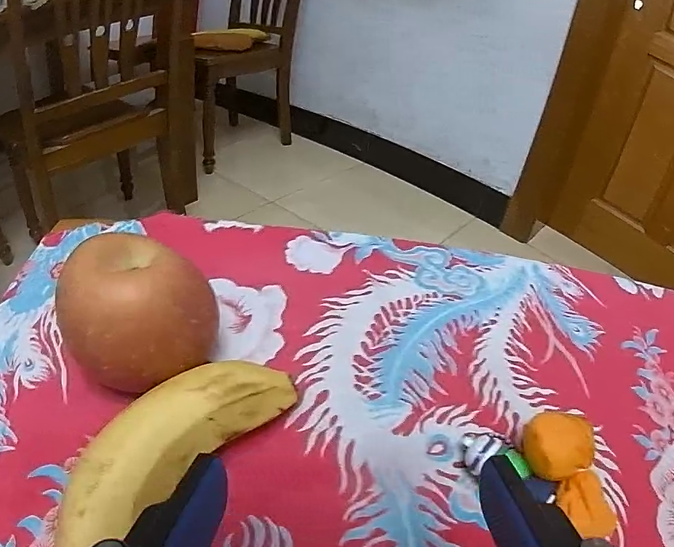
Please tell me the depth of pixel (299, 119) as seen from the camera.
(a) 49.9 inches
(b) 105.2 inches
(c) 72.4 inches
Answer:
(c)
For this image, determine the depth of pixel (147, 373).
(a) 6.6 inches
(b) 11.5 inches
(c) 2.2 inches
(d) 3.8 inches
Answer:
(a)
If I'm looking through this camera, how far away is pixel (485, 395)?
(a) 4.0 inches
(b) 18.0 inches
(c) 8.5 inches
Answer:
(c)
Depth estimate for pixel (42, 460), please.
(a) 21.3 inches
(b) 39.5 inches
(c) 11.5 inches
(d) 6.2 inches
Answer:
(d)
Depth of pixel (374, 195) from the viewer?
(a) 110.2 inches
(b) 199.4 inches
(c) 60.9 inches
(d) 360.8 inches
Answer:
(c)
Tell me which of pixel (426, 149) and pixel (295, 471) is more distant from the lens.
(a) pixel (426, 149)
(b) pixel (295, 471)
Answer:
(a)
